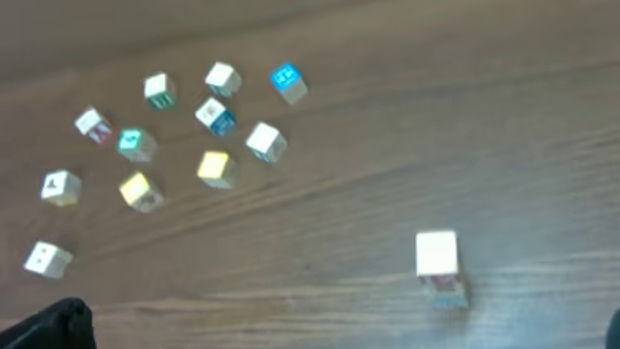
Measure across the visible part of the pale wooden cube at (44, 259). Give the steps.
Real size ≈ 4.1 cm
Edges: (30, 252), (64, 269)
Size in pixels = √((64 - 30)² + (269 - 252)²) = 38 px
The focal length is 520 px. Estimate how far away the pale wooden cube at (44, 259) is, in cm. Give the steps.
Distance = focal length · real size / size in pixels = 520 · 4.1 / 38 = 56.1 cm
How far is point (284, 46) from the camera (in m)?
0.689
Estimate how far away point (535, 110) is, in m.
0.544
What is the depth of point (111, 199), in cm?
63.1
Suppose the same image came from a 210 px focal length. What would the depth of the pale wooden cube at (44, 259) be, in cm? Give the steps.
Distance = focal length · real size / size in pixels = 210 · 4.1 / 38 = 22.7 cm
